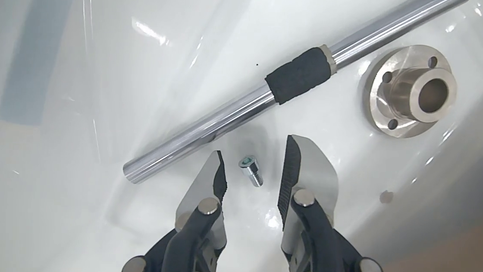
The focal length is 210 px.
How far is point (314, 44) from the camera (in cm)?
13.0
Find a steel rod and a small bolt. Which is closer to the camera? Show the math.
Steel rod: at (294, 81), depth ≈ 11.9 cm
Small bolt: at (252, 170), depth ≈ 14.7 cm
Compare the depths: 11.9 < 14.7
Closer to the camera: steel rod
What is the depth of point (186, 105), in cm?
13.7
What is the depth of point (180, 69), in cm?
12.9
